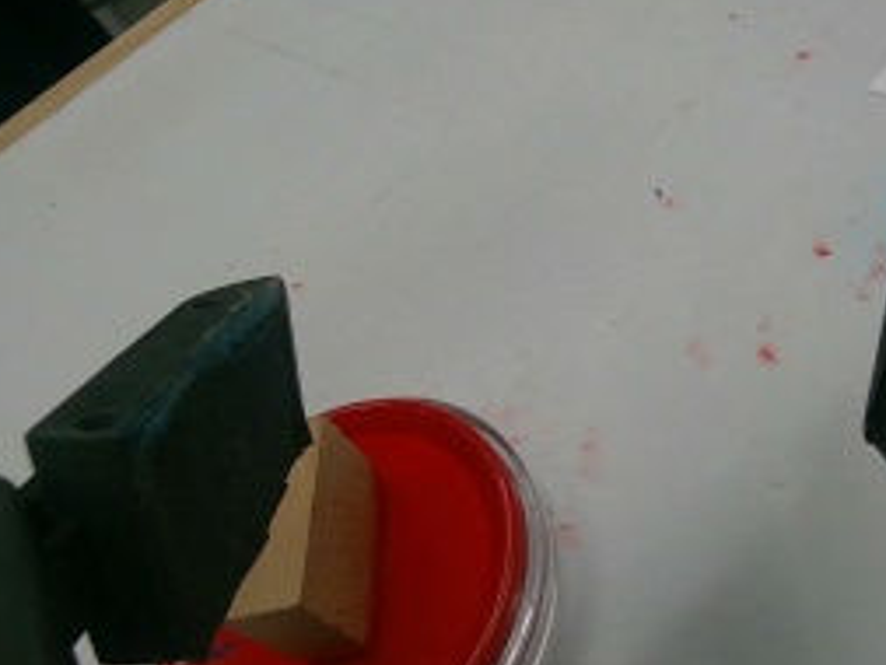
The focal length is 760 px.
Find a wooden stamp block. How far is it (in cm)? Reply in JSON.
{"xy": [313, 547], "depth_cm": 12.4}
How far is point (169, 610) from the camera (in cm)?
7.3
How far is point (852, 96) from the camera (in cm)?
19.1
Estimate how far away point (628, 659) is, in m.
0.131
